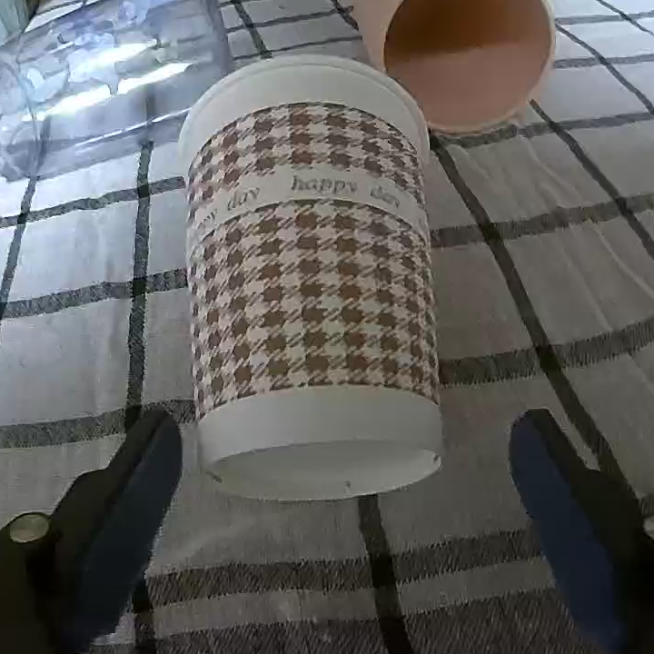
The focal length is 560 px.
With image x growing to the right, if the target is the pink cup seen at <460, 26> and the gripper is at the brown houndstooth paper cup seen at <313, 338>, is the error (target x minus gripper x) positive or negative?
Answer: positive
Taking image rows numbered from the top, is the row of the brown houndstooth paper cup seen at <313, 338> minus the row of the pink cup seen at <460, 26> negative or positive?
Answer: positive
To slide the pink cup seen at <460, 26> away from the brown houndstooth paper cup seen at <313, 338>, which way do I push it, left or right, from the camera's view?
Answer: right
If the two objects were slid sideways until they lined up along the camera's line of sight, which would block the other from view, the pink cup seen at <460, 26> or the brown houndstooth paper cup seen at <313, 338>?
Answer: the brown houndstooth paper cup
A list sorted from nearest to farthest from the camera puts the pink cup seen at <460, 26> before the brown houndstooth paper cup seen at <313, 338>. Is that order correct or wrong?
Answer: wrong
